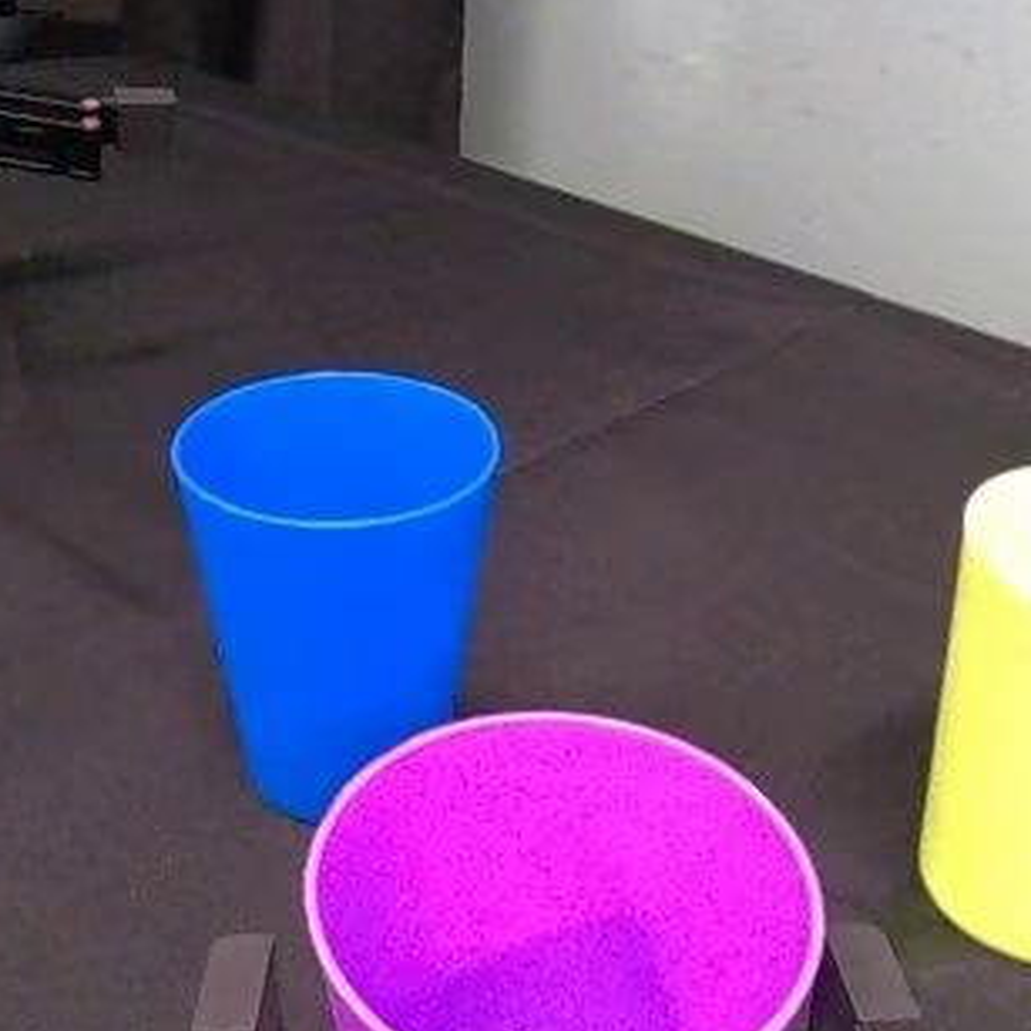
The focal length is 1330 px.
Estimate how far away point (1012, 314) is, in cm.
78.3
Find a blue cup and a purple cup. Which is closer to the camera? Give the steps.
Blue cup: pixel (334, 488), depth ≈ 29.4 cm
Purple cup: pixel (565, 915), depth ≈ 20.6 cm
Depths: 20.6 < 29.4
Answer: purple cup
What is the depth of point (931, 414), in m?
0.459
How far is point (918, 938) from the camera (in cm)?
26.2
